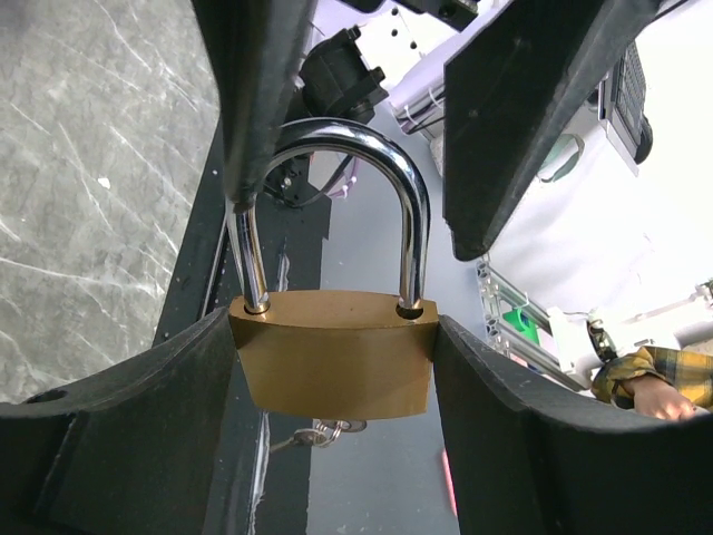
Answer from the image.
- measured depth of the point at (x=216, y=264): 16 inches
- the point at (x=228, y=122) vs the point at (x=211, y=392) closest: the point at (x=228, y=122)
- the point at (x=284, y=433) ↔ the point at (x=211, y=392) distance: 11 inches
- sensor-to-point at (x=501, y=216) distance: 5 inches
- Euclidean the point at (x=228, y=122)–the point at (x=614, y=81): 25 inches
- Euclidean distance the point at (x=285, y=202) to the point at (x=216, y=264): 5 inches
- the point at (x=614, y=81) camera range: 22 inches
- depth reading for the point at (x=285, y=202): 19 inches
